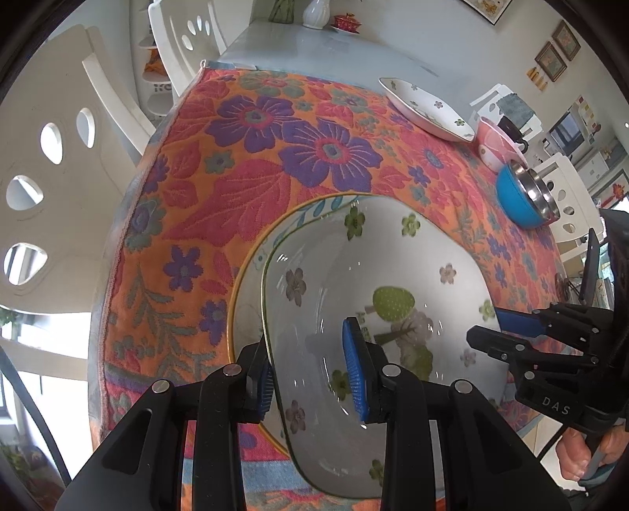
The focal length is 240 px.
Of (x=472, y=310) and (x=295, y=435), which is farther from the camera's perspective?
(x=472, y=310)

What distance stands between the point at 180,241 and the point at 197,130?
0.420 feet

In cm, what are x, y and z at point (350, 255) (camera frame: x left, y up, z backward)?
(-2.4, 0.5, -15.1)

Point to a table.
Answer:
[315, 47]

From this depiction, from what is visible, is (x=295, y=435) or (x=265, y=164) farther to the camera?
(x=265, y=164)

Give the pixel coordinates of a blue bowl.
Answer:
[519, 201]

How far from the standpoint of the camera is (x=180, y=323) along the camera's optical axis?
0.134 meters

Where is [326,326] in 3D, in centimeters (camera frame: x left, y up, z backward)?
(-0.8, -3.5, -12.9)

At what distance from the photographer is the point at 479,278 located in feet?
0.545

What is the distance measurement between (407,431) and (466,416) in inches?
0.86

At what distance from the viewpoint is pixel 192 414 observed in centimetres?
6.4

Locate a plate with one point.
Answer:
(252, 275)

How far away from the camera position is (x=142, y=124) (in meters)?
0.252

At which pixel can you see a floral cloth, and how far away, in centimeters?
(252, 165), 19.6 centimeters

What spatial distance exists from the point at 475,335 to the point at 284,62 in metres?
0.492

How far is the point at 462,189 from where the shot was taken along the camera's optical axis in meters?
0.274

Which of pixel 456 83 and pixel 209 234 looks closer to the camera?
pixel 209 234

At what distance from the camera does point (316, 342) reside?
120mm

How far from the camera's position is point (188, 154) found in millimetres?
183

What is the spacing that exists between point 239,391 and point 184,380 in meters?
0.076

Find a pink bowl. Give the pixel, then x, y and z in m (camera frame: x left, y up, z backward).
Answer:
(495,146), at (-0.321, 0.204, -0.294)

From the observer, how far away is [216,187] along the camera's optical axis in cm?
17.9
